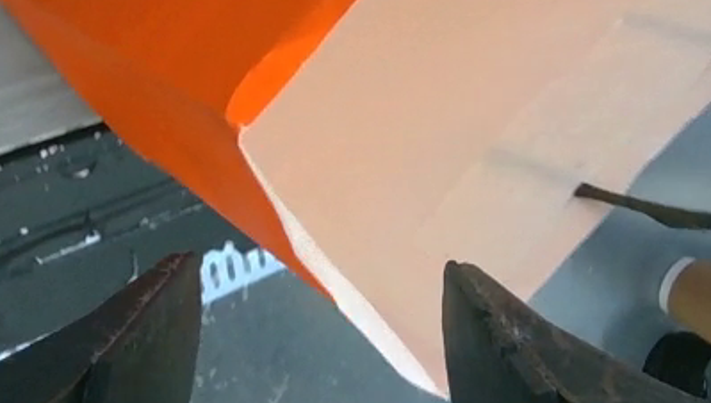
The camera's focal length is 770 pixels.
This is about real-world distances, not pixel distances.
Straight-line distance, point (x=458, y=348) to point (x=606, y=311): 668 mm.
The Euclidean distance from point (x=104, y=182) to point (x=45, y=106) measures 53 mm.
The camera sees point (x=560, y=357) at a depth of 94 mm.
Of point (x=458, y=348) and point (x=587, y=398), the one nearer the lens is point (x=587, y=398).
